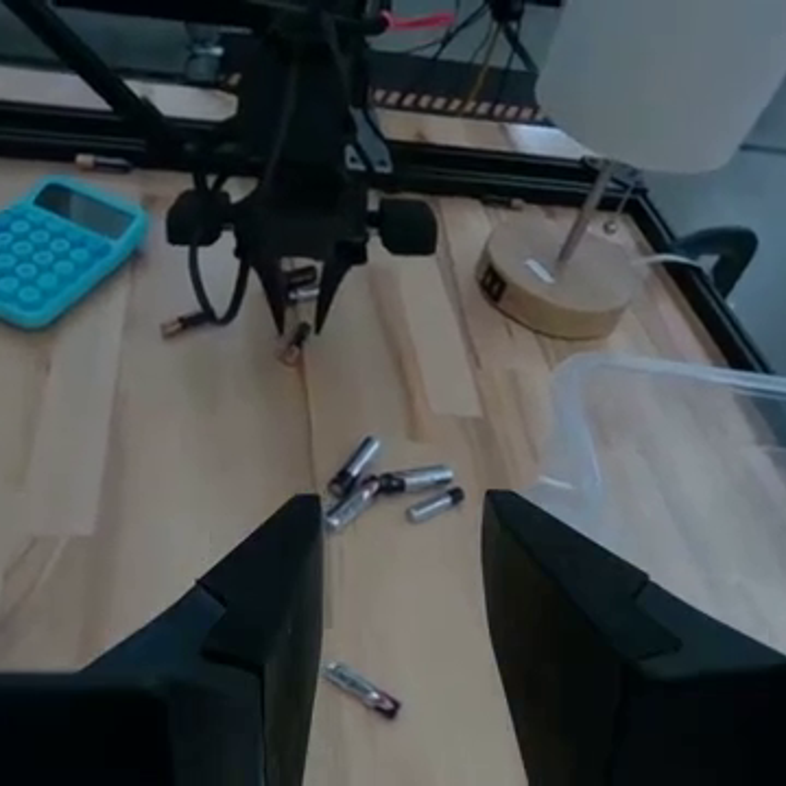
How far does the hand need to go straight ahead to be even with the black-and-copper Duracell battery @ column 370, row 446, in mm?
351 millimetres more.
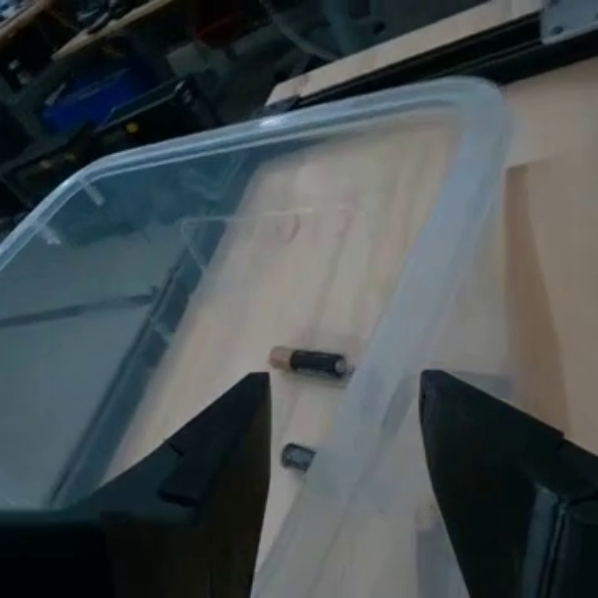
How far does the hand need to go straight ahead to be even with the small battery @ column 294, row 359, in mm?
207 millimetres more.
